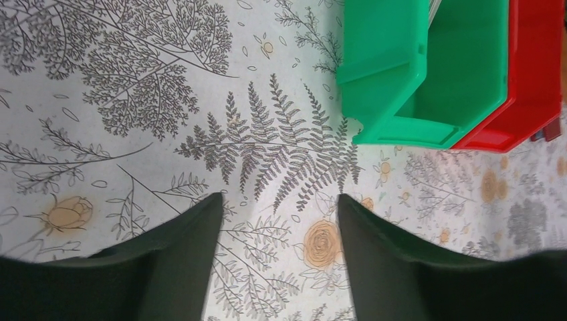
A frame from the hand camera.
Q: tool tip to the bright red bin @ <530, 108>, distance please
A) 66.1 cm B) 135.0 cm C) 32.3 cm
A: C)
